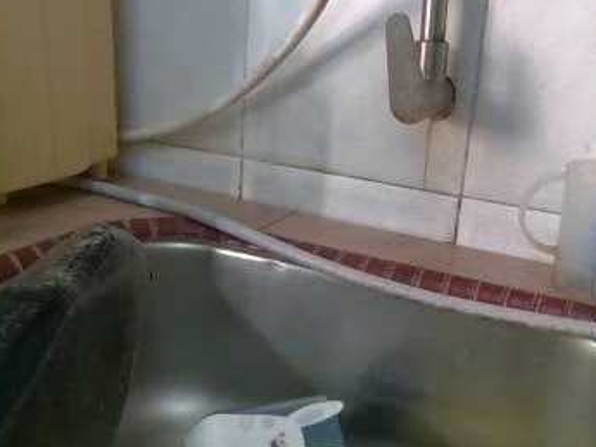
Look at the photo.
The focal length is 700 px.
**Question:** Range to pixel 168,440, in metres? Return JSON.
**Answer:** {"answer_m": 0.521}

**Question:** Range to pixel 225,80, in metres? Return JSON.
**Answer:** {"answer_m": 0.587}

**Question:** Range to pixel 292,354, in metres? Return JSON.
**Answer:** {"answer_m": 0.509}

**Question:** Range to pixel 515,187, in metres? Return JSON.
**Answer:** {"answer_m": 0.497}

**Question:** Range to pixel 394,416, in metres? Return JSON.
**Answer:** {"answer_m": 0.481}

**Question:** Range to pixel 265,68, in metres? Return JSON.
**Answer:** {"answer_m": 0.536}

